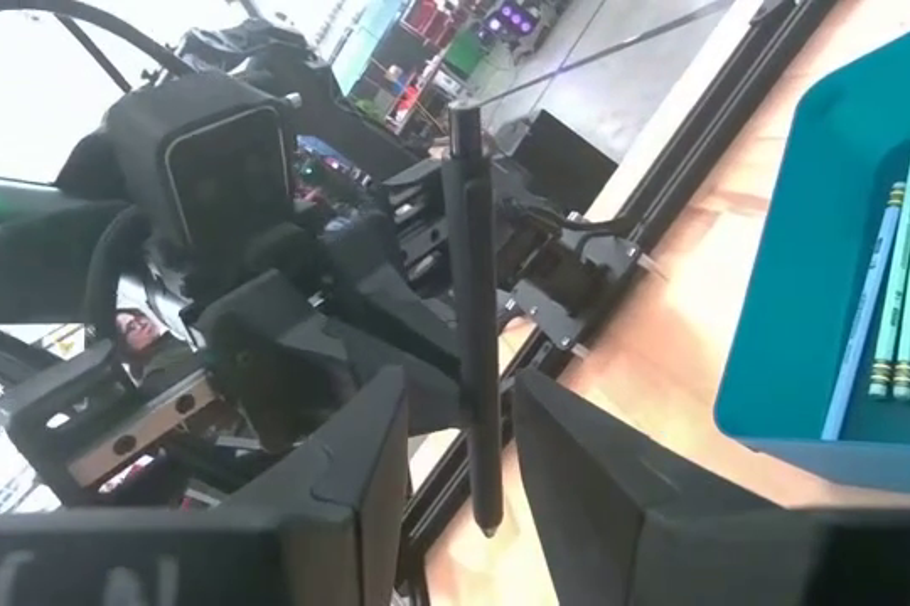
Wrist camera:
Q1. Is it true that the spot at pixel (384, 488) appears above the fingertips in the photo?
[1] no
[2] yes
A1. [1] no

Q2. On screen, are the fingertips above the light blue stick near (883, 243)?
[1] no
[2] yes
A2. [1] no

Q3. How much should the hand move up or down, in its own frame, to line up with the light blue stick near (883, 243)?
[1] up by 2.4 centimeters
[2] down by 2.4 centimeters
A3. [2] down by 2.4 centimeters

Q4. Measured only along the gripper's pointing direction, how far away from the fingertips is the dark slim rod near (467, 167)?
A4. 1.4 centimeters

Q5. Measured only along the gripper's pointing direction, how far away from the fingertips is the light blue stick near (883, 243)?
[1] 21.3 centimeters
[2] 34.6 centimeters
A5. [1] 21.3 centimeters

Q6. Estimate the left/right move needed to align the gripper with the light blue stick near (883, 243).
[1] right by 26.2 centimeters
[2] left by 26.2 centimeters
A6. [1] right by 26.2 centimeters

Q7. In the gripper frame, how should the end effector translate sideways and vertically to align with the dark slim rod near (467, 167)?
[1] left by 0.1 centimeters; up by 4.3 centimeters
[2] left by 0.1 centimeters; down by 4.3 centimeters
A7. [1] left by 0.1 centimeters; up by 4.3 centimeters

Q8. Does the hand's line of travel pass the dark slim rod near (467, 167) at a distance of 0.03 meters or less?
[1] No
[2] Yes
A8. [1] No

